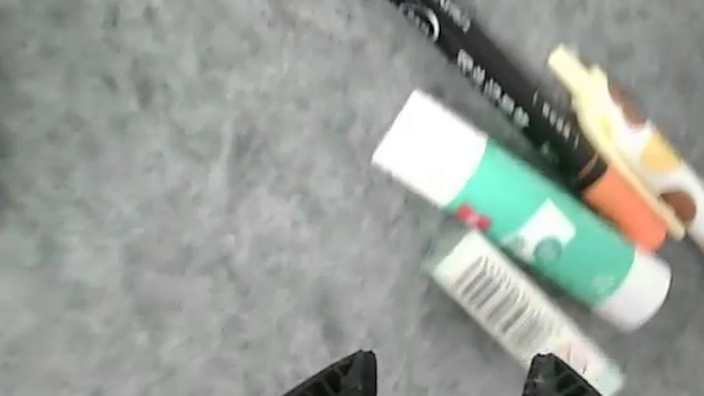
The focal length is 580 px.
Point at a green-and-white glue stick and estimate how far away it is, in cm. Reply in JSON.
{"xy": [431, 150], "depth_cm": 13.8}
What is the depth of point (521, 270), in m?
0.165
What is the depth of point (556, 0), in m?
0.156
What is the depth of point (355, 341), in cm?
16.1
